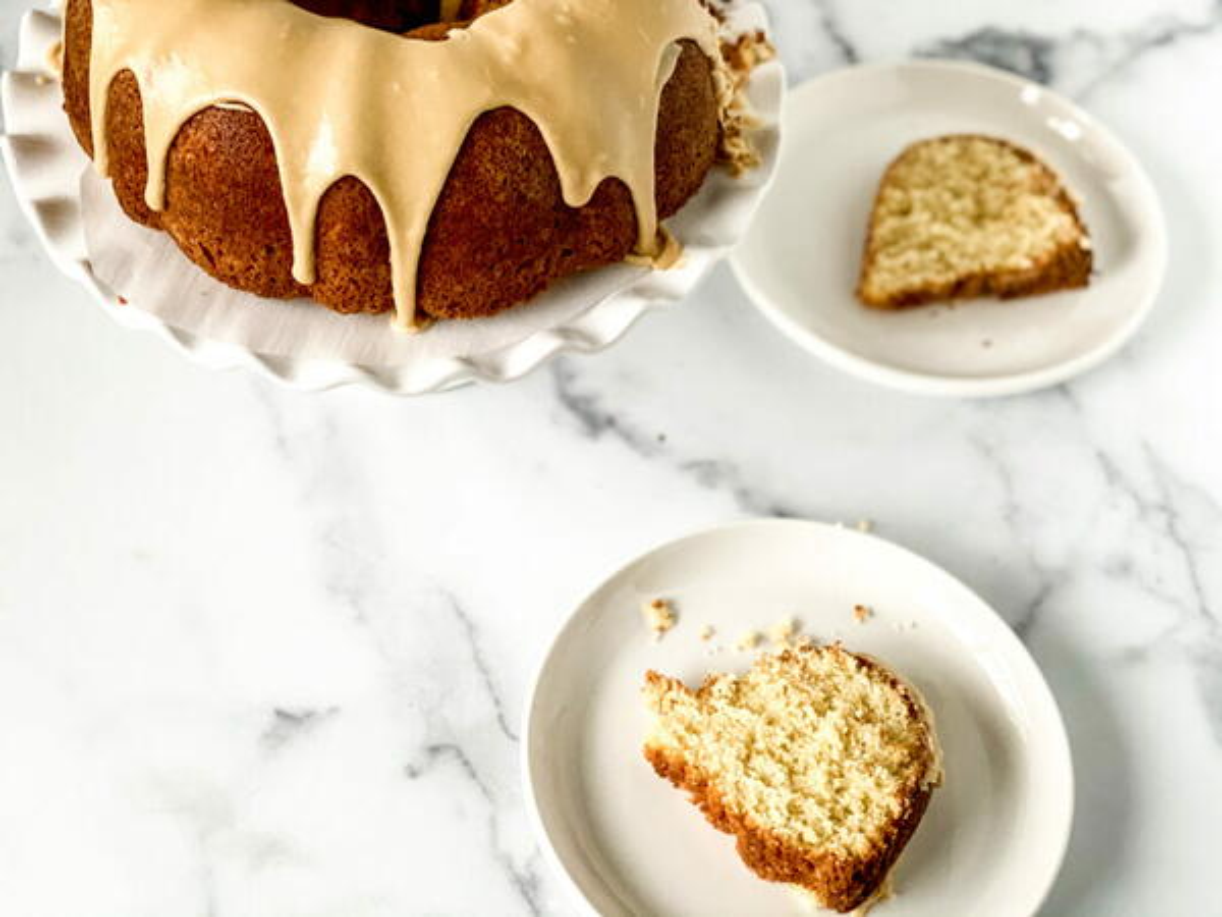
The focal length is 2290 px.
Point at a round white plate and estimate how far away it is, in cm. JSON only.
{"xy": [962, 335], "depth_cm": 87.6}
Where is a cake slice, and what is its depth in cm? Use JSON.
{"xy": [970, 227], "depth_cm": 89.4}
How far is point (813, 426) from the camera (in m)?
0.854
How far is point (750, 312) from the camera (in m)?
0.883
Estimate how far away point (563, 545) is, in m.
0.822
